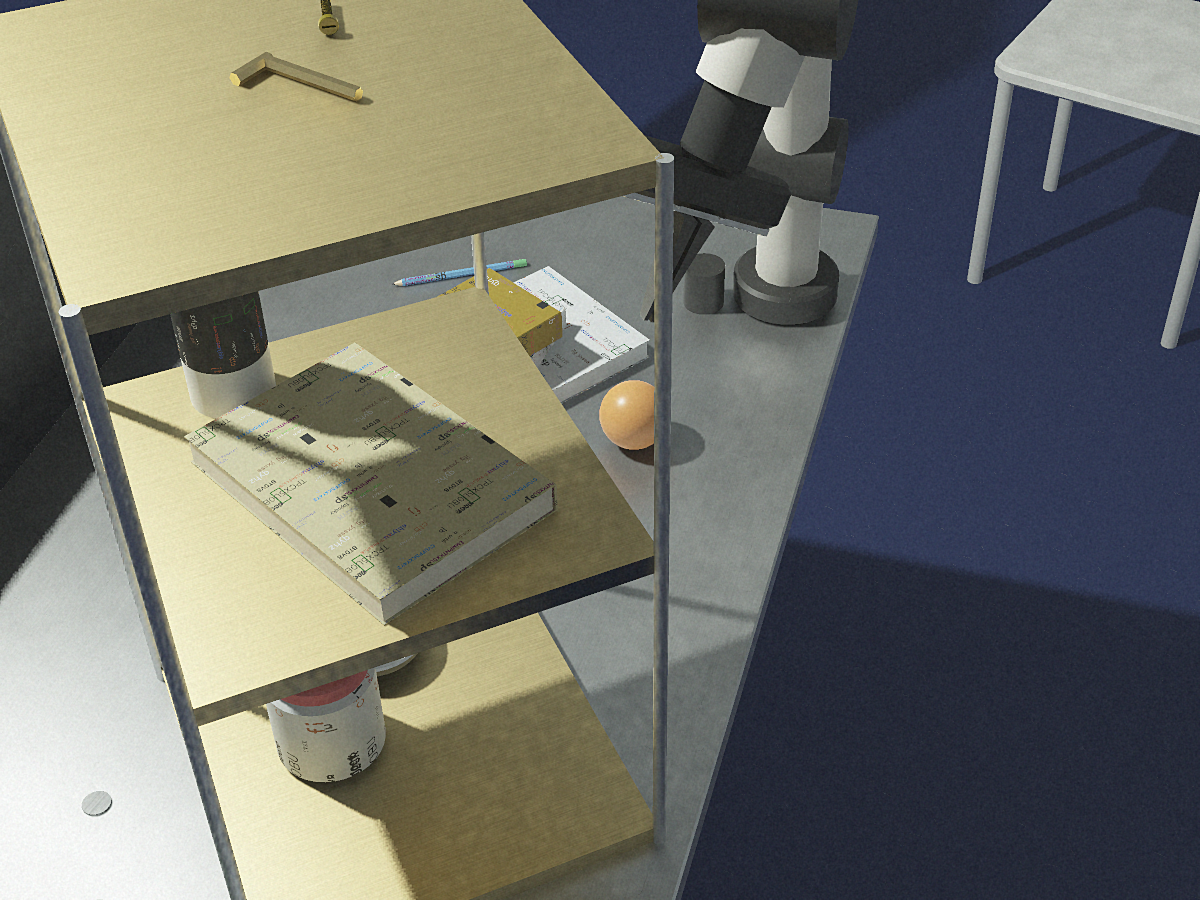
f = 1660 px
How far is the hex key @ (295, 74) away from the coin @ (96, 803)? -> approximately 0.64m
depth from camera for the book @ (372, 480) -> approximately 1.06m
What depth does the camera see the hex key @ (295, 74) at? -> approximately 0.92m
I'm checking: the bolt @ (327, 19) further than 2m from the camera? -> no
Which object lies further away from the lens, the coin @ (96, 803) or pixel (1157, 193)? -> pixel (1157, 193)
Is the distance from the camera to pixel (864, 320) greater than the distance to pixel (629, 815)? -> yes
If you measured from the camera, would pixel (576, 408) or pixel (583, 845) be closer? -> pixel (583, 845)
